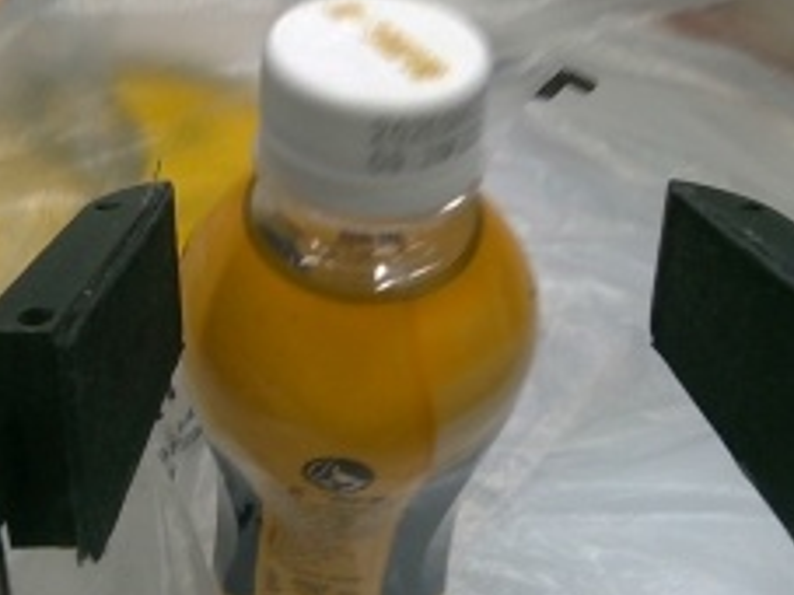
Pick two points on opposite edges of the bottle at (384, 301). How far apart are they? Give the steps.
True size ≈ 4.7 cm
Edges: (187, 301), (533, 301)
Size in the image = 533 − 187 = 346 px
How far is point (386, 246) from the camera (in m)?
0.090
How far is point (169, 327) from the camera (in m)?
0.098
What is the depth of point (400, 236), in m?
0.089
